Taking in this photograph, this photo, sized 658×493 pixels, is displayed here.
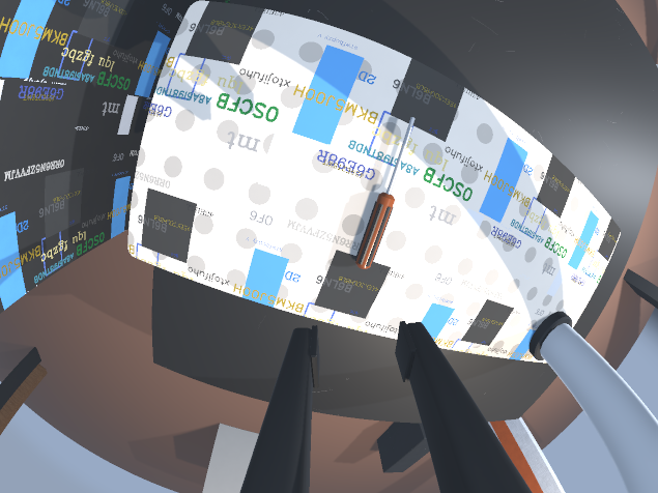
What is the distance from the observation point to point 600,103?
0.674ft

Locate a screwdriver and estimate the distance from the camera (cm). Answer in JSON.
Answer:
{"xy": [379, 214], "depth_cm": 23.6}

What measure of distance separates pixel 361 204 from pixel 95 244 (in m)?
0.62

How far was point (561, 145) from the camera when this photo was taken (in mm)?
230

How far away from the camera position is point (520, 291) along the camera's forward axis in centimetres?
29.7

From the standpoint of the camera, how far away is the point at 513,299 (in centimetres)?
30.0

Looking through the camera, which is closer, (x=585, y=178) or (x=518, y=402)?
(x=585, y=178)

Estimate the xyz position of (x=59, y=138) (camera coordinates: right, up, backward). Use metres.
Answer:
(-0.453, 0.183, -0.269)

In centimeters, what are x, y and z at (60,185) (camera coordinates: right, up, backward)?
(-48.5, 11.0, -31.1)

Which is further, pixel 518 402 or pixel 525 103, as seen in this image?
pixel 518 402

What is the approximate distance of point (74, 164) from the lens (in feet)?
1.08

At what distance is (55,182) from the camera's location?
11.61 inches

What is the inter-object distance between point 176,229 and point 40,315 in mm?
2270

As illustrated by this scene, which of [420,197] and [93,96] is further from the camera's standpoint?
[93,96]

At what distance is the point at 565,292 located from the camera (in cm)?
30.7

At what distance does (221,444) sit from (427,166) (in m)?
1.93

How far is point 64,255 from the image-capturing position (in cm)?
36.7

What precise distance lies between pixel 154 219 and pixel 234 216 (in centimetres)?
9.1
